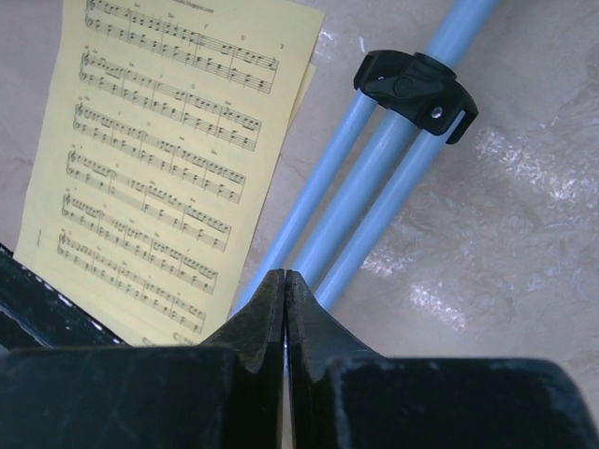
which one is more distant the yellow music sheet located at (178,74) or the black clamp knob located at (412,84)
yellow music sheet
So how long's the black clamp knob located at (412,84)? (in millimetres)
60
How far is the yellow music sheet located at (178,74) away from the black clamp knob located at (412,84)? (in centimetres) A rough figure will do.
18
